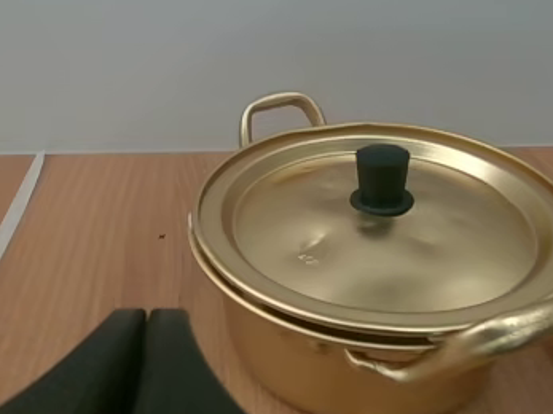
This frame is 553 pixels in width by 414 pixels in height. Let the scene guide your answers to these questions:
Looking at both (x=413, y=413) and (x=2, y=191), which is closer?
(x=413, y=413)

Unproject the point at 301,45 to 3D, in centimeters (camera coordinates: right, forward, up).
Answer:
(1.8, 45.3, 11.8)

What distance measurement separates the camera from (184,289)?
1.157 ft

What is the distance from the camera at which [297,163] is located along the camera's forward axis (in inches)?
13.07

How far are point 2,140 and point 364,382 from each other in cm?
36.0

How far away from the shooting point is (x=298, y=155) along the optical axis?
1.111 feet

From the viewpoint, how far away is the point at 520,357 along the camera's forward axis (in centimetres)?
31.9

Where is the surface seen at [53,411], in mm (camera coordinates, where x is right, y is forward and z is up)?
(-27, 75, -25)

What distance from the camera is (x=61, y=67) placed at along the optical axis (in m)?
0.447

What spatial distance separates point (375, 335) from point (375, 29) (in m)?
0.288

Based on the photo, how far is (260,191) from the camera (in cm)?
30.9

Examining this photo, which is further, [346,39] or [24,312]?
[346,39]

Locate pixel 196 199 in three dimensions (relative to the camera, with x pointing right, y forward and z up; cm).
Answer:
(-3.8, 29.5, 0.4)

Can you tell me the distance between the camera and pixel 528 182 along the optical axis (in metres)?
0.311

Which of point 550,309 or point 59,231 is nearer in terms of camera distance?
point 550,309

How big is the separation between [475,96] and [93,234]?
302mm

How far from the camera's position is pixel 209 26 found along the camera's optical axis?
44.0 cm

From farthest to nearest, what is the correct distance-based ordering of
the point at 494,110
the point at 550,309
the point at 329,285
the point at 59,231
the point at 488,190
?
the point at 494,110, the point at 59,231, the point at 488,190, the point at 329,285, the point at 550,309

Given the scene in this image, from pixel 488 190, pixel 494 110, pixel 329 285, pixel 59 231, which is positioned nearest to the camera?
pixel 329 285

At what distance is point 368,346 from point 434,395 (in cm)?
5.6

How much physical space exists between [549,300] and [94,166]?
349 millimetres

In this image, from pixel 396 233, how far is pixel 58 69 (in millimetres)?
300

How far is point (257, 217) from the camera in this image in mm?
290
